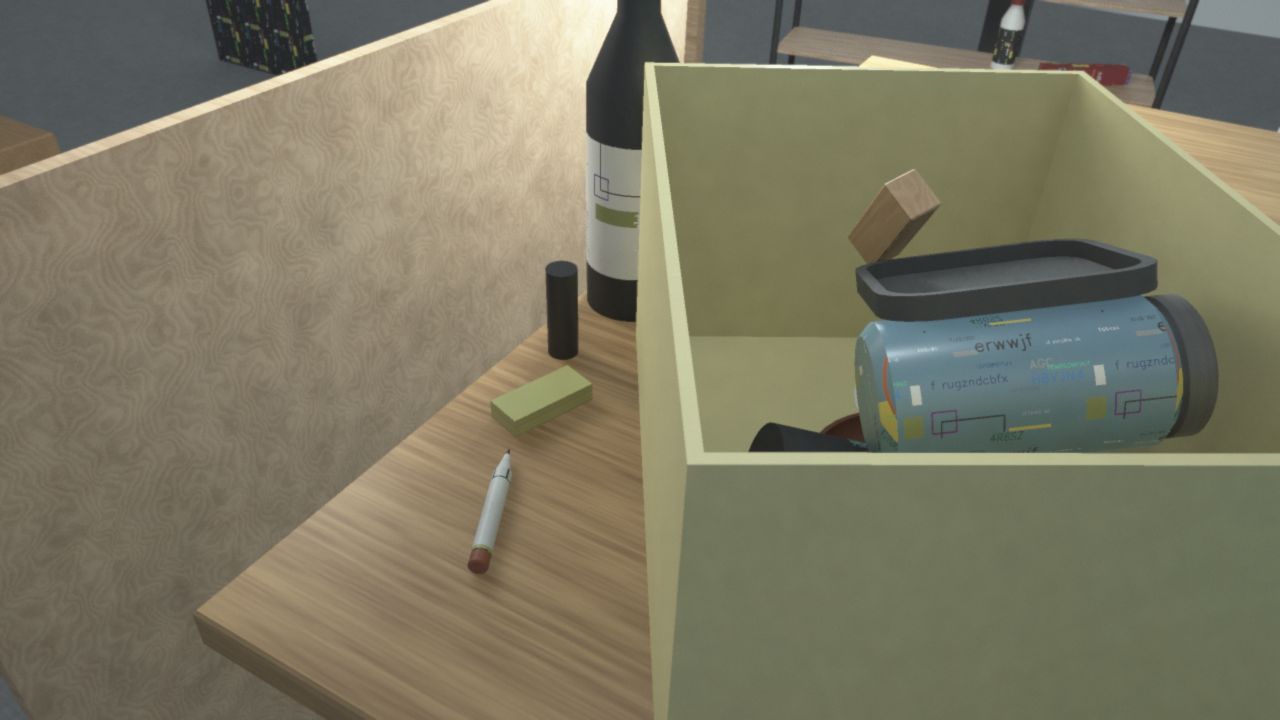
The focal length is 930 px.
> Less than 280 mm between the lens and the block at pixel (894, 217)?
A. Yes
B. No
B
> distance from the jar at pixel (1038, 379) to the tray at pixel (1003, 271)?
A. 54 mm
B. 117 mm
C. 256 mm
B
> When you look at this picture and think about how far things are from the camera, which would you say is nearer, the tray at pixel (1003, 271) or the jar at pixel (1038, 379)?
A. the tray
B. the jar
B
> Estimate the true distance between pixel (750, 365) and the block at pixel (894, 217).
A. 890 mm
B. 230 mm
C. 1752 mm
D. 452 mm
B
> how far between pixel (62, 279) and pixel (74, 165)
A. 89 mm
B. 141 mm
A
> At what distance from the camera does pixel (567, 256) appear?
A. 1396 mm
B. 6512 mm
C. 3015 mm
D. 647 mm
A
> Distance of pixel (74, 165) from the lens?
A. 230 mm
B. 698 mm
C. 401 mm
B
